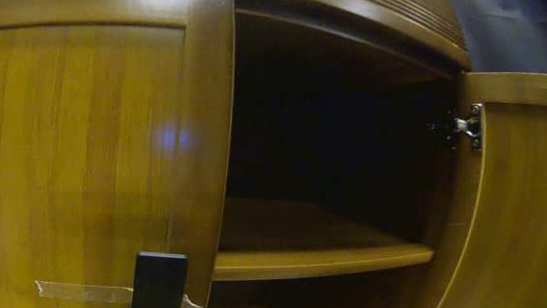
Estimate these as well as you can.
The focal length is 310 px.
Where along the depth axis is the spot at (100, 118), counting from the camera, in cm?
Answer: 15.5 centimetres
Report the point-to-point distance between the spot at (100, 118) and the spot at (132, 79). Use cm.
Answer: 3.3 centimetres
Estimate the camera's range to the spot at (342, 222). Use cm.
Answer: 38.9 centimetres
